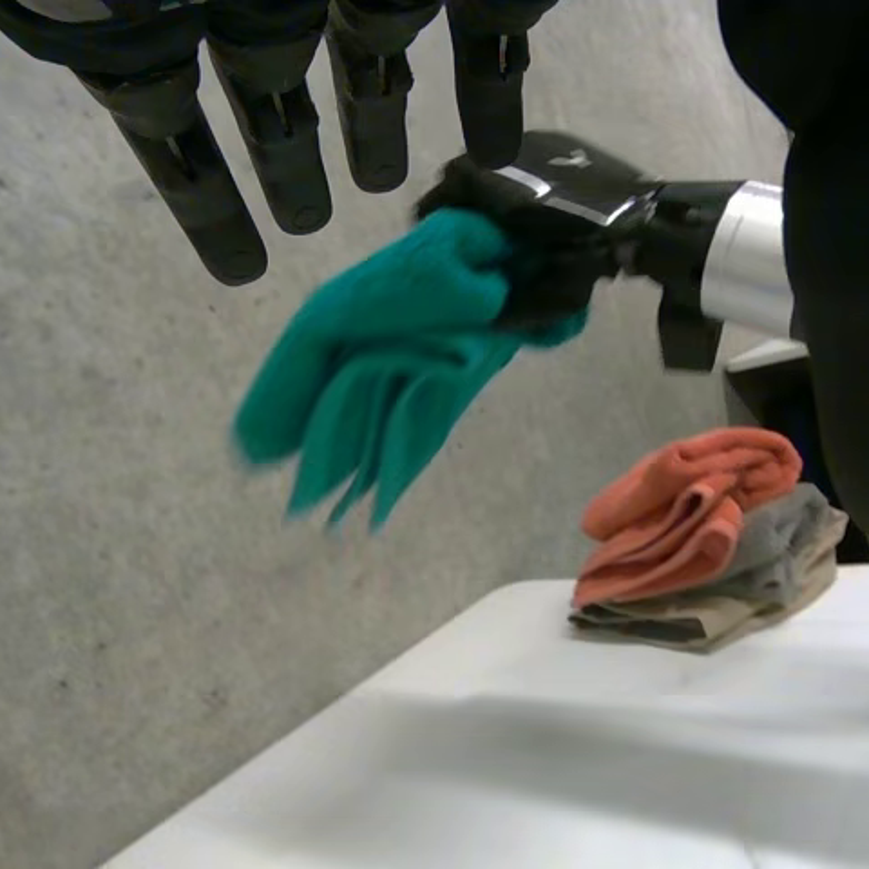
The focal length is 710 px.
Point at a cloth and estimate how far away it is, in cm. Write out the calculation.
Location: (667, 524)
Edges: (598, 540), (798, 480)
Apparent size = √((798 - 598)² + (540 - 480)²) = 209 px
Actual size ≈ 20.0 cm
Distance from the camera = focal length · actual size / apparent size = 710 · 20.0 / 209 = 67.9 cm
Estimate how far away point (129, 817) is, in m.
0.612
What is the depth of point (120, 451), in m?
0.650
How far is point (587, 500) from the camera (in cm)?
122.4
